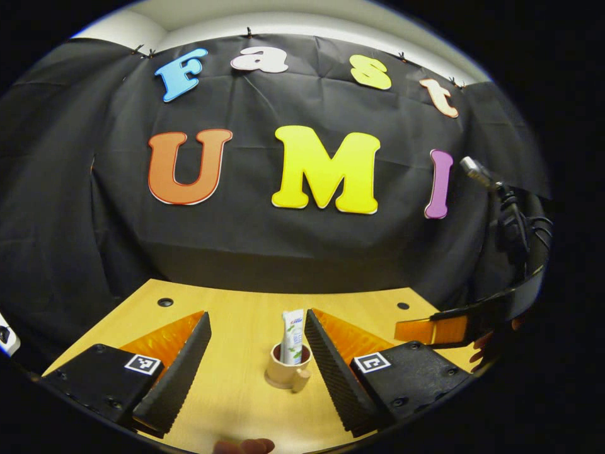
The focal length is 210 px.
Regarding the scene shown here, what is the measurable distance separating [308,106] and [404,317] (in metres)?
0.85

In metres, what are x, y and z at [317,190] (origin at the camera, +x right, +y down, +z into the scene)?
(0.049, -0.130, 0.618)

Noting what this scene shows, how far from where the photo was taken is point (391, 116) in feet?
2.04

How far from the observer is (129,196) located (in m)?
0.48

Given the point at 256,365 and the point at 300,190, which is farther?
the point at 300,190

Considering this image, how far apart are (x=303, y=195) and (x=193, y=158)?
0.38 m

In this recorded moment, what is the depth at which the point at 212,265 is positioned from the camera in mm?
577

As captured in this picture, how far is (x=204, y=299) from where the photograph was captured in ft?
1.66

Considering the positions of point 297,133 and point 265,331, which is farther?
point 297,133

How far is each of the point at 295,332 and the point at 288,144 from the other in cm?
57.7

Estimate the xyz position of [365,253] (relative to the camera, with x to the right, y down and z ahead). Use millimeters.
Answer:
(223, 101, 667)

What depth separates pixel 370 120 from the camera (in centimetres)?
61.2

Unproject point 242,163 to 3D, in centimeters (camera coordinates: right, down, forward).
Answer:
(-18.0, -22.7, 57.3)

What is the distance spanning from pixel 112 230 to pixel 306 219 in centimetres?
69.6

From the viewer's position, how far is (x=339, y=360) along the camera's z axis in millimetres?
78

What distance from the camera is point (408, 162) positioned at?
0.64 m

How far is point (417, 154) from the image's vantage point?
641 mm

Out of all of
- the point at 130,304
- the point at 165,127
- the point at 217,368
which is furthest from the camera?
the point at 165,127

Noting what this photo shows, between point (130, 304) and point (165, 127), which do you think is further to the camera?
point (165, 127)

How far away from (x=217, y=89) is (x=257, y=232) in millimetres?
629

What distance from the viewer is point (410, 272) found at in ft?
2.43

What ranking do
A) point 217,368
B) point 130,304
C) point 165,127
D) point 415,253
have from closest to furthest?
point 217,368 → point 130,304 → point 165,127 → point 415,253

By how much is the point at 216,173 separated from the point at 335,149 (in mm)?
395
